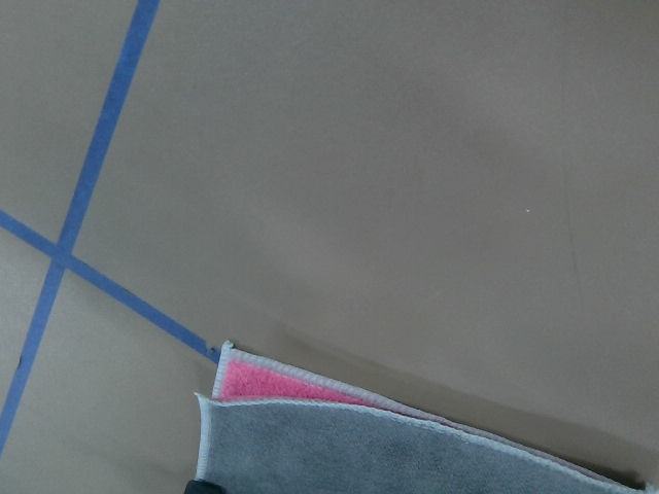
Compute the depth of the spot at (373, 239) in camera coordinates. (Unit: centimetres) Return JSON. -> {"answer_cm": 23.8}
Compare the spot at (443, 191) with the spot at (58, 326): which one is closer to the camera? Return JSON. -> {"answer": "spot at (443, 191)"}
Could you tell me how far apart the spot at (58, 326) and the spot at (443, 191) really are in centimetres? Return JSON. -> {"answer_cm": 25.1}
